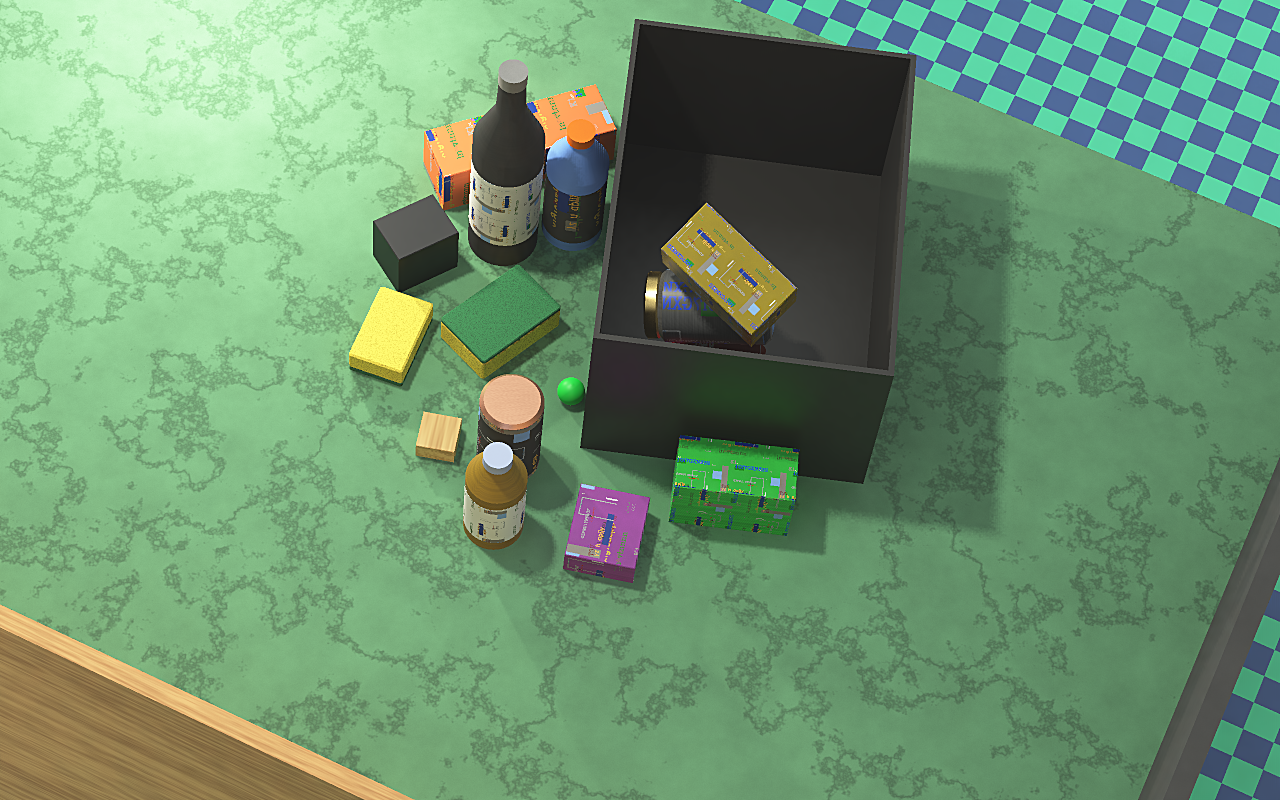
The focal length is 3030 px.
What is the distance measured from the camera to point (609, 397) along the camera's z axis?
3091 mm

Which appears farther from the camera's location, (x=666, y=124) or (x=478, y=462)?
(x=666, y=124)

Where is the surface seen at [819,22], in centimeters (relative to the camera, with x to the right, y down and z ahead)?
(25.2, -52.9, 425.5)

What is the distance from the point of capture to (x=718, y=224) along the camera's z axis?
10.027ft

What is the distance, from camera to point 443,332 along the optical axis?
10.581 ft

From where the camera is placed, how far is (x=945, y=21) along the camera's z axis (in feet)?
14.018

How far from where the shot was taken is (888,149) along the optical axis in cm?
333.7

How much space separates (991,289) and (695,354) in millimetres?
468

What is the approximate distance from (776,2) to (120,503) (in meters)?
1.518

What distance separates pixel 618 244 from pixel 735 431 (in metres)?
0.304

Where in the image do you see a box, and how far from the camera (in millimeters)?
(729, 274), 3049 millimeters

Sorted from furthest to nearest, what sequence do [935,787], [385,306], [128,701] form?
[385,306] > [935,787] > [128,701]

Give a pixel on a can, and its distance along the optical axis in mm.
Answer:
(512,417), 3056 mm

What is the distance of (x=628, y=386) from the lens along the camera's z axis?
3068mm

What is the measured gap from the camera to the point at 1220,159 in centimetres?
418.6

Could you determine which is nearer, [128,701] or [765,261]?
[128,701]

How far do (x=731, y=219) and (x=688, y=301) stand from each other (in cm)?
23.7

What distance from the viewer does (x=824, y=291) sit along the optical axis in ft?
10.840

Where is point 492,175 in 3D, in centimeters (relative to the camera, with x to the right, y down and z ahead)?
(-15.3, -23.3, 315.1)
